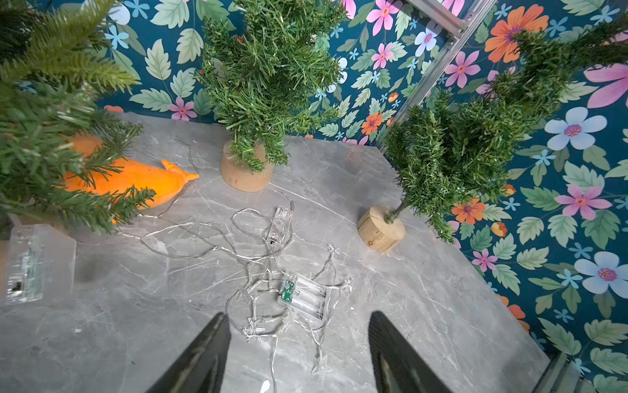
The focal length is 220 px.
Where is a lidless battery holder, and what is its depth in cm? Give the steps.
Location: (302, 293)
Edges: (281, 285), (325, 306)
Size in the image = sqrt((325 - 281)^2 + (306 - 285)^2) = 49 px
Physical size ≈ 7.9 cm
Distance from the camera = focal length * physical size / size in the image = 220 * 7.9 / 49 = 35.5 cm
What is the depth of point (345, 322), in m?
0.358
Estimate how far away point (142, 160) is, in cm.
40.4
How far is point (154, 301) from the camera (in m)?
0.275
